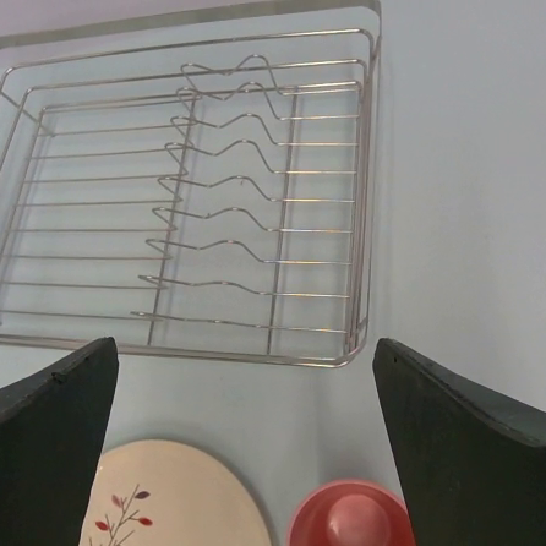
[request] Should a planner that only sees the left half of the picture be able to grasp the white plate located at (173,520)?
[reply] yes
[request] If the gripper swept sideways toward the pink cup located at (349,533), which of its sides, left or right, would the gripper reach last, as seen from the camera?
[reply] right
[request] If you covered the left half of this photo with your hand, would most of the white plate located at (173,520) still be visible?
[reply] no
